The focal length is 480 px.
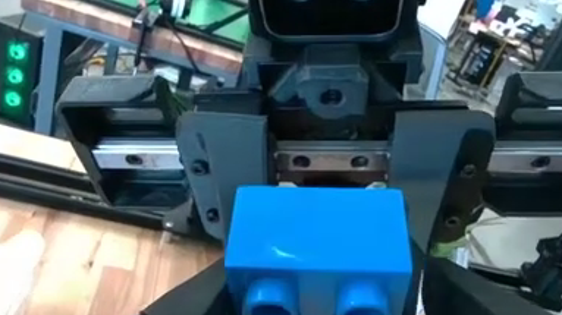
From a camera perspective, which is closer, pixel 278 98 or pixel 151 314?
pixel 151 314

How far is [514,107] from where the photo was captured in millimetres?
167

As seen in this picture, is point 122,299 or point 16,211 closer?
point 122,299

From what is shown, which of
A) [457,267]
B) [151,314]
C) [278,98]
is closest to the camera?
[151,314]

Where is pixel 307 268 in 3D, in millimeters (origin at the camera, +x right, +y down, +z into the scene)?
(5, 20, 86)

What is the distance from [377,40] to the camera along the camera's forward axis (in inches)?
6.56

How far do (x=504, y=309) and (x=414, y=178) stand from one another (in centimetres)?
9.0

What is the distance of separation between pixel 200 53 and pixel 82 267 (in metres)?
1.226

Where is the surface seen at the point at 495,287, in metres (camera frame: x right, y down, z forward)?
(0.040, 0.024, 0.085)

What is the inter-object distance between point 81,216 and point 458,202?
0.569 meters

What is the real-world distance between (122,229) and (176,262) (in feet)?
0.300

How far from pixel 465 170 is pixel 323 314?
96 millimetres

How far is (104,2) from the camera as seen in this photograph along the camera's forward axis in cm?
171.2

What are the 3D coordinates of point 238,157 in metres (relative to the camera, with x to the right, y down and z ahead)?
(-0.015, 0.000, 0.166)

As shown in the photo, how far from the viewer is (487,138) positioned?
15.8 centimetres

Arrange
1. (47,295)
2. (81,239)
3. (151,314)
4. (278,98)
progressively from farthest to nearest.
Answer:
(81,239) > (47,295) > (278,98) > (151,314)

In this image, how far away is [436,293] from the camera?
95mm

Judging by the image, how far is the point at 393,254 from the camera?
0.284ft

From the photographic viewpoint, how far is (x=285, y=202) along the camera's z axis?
0.321 ft

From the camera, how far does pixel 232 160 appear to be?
0.167m

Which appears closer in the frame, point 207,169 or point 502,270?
point 207,169

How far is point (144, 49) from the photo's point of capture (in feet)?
5.543

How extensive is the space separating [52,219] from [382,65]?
55.8 centimetres
